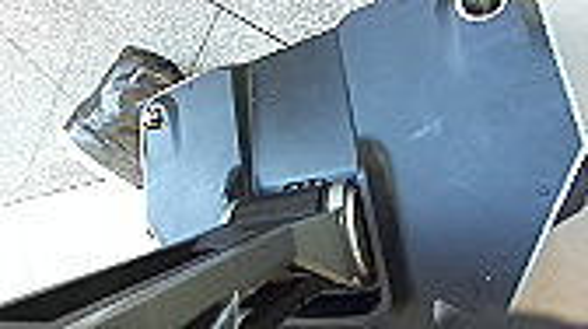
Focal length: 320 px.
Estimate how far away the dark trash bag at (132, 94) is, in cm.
77.0
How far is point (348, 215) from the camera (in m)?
0.353
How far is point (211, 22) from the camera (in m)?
0.848
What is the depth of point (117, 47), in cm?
104.5
